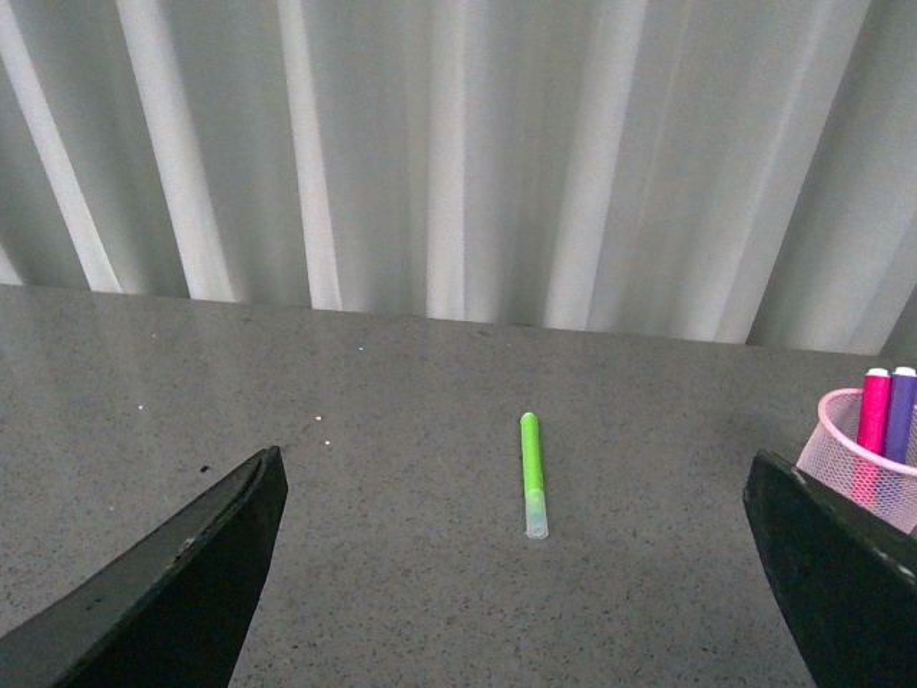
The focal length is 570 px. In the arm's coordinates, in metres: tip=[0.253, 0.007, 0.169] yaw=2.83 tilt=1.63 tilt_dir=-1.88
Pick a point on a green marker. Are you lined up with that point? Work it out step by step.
Green marker: at (533, 480)
Spot straight below the gripper: below the image
Gap right in the image ≈ 0.058 m
Gap up in the image ≈ 0.280 m
Image right, in the arm's axes = (cos(yaw), sin(yaw)) = (cos(2.83), sin(2.83)) = (-0.952, 0.307)
Image up, in the arm's axes = (-sin(yaw), cos(yaw)) = (-0.307, -0.952)
Move = gap right * image right + gap up * image up = 0.058 * (-0.952, 0.307) + 0.280 * (-0.307, -0.952) = (-0.141, -0.249) m
Target = tip + move = (0.253, 0.007) + (-0.141, -0.249) = (0.112, -0.242) m
Length of the move = sqrt((-0.141)^2 + (-0.249)^2) = 0.286 m
Lined up (within 0.02 m)? 0.286 >= 0.02, so no
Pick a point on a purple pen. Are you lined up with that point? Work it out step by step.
Purple pen: at (906, 376)
Spot straight below the gripper: below the image
Gap right in the image ≈ 0.318 m
Gap up in the image ≈ 0.276 m
Image right, in the arm's axes = (cos(yaw), sin(yaw)) = (cos(2.83), sin(2.83)) = (-0.952, 0.307)
Image up, in the arm's axes = (-sin(yaw), cos(yaw)) = (-0.307, -0.952)
Move = gap right * image right + gap up * image up = 0.318 * (-0.952, 0.307) + 0.276 * (-0.307, -0.952) = (-0.387, -0.165) m
Target = tip + move = (0.253, 0.007) + (-0.387, -0.165) = (-0.134, -0.158) m
Length of the move = sqrt((-0.387)^2 + (-0.165)^2) = 0.421 m
Lined up (within 0.02 m)? 0.421 >= 0.02, so no
